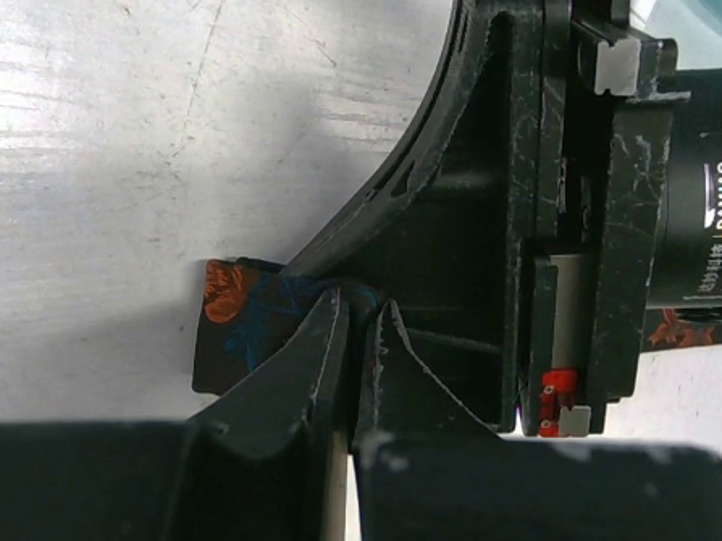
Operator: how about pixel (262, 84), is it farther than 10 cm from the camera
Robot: Yes
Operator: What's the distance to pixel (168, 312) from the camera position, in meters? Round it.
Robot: 0.18 m
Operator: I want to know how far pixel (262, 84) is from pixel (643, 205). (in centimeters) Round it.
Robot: 12 cm
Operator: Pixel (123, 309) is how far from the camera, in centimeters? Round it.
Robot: 17 cm
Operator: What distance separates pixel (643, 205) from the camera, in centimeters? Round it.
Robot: 12 cm
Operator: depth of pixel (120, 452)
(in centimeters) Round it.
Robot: 3 cm
